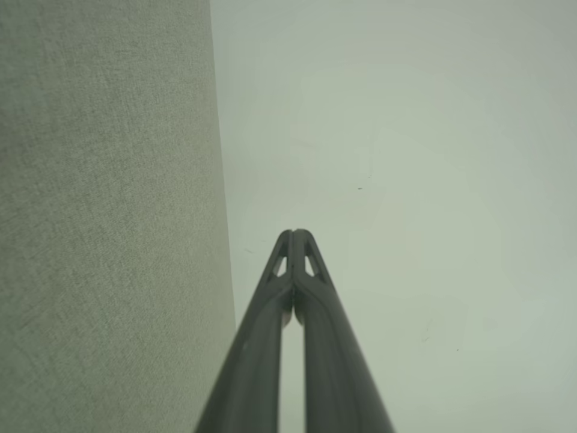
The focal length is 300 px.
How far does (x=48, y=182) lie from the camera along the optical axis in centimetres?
11.0

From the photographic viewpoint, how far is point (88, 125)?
0.408 feet

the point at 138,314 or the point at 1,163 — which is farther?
the point at 138,314

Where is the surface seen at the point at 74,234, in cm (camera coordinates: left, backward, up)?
(9.3, -12.4, -0.8)

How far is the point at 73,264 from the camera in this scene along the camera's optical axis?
12.5 centimetres

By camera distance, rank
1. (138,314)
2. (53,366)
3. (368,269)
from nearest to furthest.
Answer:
(53,366), (138,314), (368,269)

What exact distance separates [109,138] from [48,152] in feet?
0.110

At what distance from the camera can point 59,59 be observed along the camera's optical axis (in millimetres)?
109

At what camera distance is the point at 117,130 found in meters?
0.144

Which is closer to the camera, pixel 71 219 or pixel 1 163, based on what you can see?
pixel 1 163

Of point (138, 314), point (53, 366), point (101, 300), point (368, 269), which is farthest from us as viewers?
point (368, 269)

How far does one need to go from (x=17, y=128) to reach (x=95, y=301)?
0.084 m

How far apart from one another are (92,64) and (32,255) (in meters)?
0.085

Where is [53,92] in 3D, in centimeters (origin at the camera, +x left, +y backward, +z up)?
(9.0, -10.7, 4.7)

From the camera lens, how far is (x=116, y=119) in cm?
14.2

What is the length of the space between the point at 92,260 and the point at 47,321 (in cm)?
3.0

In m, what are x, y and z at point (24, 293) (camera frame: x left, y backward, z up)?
(0.099, -0.106, -0.029)

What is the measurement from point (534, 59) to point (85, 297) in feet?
1.866

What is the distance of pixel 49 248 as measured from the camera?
11.4 centimetres

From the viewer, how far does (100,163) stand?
135mm

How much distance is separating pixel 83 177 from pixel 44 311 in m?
0.057

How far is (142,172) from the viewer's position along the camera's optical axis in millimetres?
169
